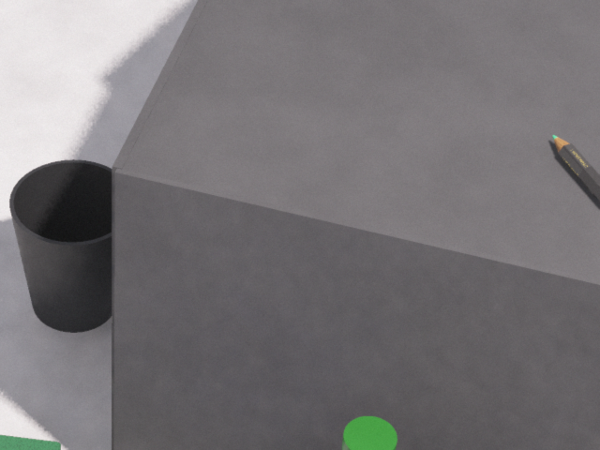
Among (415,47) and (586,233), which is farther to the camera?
(415,47)

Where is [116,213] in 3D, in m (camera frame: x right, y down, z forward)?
(-0.104, -0.007, 1.052)

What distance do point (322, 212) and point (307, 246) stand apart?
0.023 meters

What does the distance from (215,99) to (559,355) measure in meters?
0.247

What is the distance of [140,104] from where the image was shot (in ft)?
4.958

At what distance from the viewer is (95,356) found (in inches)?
51.54

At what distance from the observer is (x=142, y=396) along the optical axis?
1.153 metres

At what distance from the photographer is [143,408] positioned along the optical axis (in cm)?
116.1

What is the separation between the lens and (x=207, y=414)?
1.149 metres

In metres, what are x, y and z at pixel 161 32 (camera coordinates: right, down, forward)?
(-0.118, -0.164, 1.582)

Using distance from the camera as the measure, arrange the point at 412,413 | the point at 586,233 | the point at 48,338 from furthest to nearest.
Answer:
the point at 48,338 > the point at 412,413 > the point at 586,233

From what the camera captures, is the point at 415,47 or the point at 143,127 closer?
the point at 143,127

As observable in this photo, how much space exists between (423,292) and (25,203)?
0.378 metres

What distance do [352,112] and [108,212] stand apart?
0.297m

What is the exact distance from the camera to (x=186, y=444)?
1.174m

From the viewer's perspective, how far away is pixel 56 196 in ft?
4.329

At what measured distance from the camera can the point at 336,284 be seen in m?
1.045

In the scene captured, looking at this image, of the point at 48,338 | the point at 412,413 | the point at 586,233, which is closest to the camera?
the point at 586,233

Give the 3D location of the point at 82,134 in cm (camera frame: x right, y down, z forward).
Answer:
(-17.4, -7.2, 147.9)

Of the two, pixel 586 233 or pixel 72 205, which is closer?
pixel 586 233

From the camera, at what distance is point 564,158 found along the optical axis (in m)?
1.057

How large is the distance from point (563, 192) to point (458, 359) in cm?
11.2

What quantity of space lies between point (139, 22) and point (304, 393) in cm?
56.8
